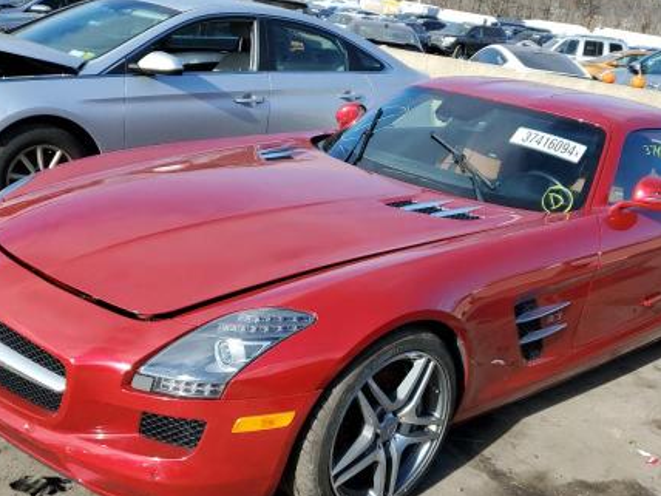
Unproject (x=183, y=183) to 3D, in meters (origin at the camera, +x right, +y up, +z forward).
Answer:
(-0.61, 0.27, 3.49)

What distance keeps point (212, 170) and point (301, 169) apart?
0.40 m

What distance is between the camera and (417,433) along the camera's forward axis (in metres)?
2.99

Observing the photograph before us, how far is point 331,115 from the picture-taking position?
265 inches

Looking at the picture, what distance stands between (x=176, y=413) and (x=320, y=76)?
474 centimetres

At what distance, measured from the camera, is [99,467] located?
2.42m

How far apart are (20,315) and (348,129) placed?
224 cm

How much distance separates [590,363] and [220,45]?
381 cm

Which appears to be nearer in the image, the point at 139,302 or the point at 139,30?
the point at 139,302

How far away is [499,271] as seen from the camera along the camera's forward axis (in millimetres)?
3066

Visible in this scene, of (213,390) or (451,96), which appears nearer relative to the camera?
(213,390)

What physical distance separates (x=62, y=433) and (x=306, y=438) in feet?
2.37

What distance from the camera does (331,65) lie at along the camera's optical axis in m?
6.86

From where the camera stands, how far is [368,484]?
2.92 meters

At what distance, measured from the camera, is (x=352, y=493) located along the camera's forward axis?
2.84 m

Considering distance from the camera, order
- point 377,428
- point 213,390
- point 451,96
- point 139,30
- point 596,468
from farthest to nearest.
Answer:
point 139,30
point 451,96
point 596,468
point 377,428
point 213,390

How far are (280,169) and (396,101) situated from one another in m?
0.89

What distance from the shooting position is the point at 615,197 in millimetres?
3763

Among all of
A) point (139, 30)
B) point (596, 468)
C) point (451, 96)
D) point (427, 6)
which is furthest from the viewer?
point (427, 6)

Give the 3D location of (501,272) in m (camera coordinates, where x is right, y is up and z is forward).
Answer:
(0.63, -0.09, 3.07)

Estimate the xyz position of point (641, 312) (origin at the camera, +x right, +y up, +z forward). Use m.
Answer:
(1.48, -0.31, 3.94)

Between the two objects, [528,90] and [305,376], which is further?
[528,90]

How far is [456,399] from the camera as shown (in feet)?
10.1
